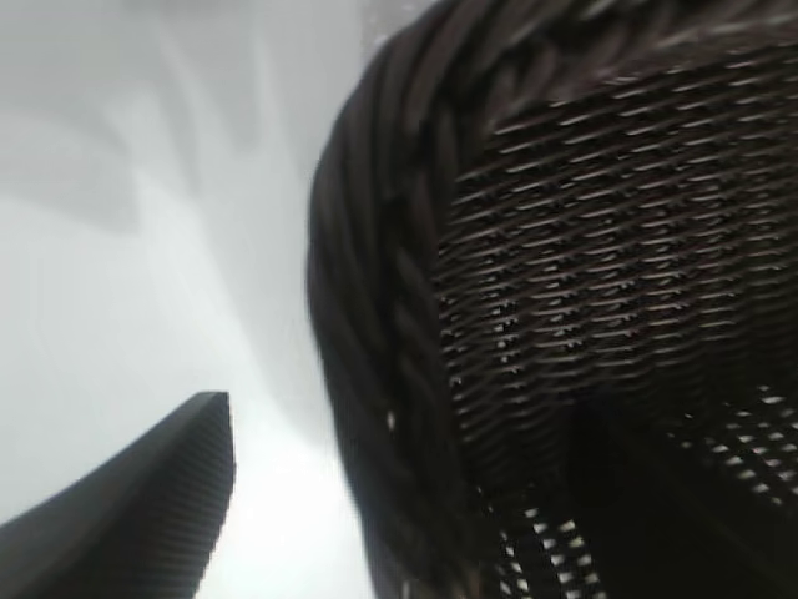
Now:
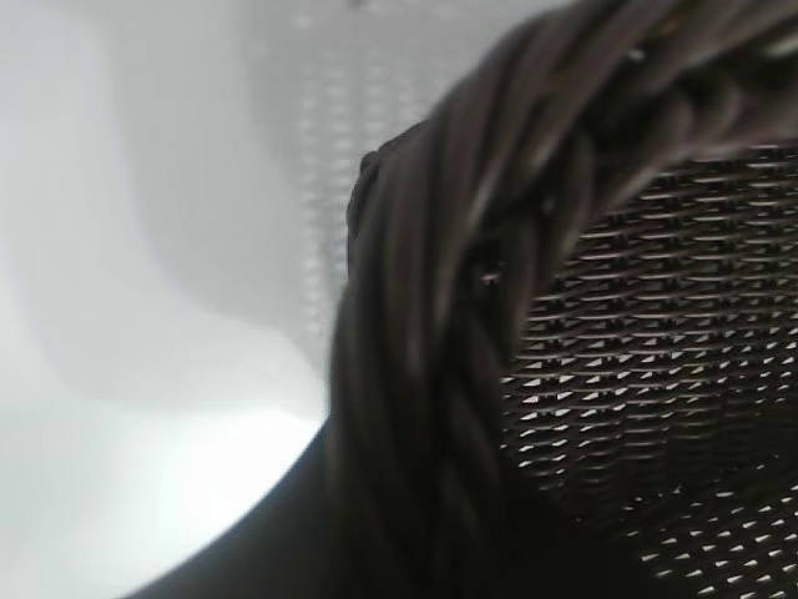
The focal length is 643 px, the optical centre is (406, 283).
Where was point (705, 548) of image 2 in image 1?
out of view
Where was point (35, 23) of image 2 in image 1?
[311, 25]
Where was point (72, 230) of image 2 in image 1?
[274, 221]
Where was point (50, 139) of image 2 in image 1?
[286, 131]
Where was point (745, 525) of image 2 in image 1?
out of view
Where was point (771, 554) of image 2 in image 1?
out of view
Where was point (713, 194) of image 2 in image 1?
out of view
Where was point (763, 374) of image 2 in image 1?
out of view
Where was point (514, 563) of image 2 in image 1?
on the gripper
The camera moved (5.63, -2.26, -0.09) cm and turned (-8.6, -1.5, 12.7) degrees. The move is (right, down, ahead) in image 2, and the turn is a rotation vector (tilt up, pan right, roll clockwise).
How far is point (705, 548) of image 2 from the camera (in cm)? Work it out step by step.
Same point in image 1: out of view, so can't triangulate
Depth ≈ 22.6 cm
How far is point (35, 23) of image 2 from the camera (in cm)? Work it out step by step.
Same point in image 1: (311, 25)
Lens distortion: small
Corrected for the turn = (311, 25) rotated by (8.6, 1.5, -12.7) degrees = (253, -65)
Parallax in x = 253 - 35 = 218 px
Pixels from centre = 253 - 406 = -153 px
Depth = (focal length × move right - pixels from centre × move ahead) / parallax = (643 × 5.63 - (-153) × (-0.09)) / 218 = (3620.09 - 13.77) / 218 = 3606.32 / 218 = 16.5 cm
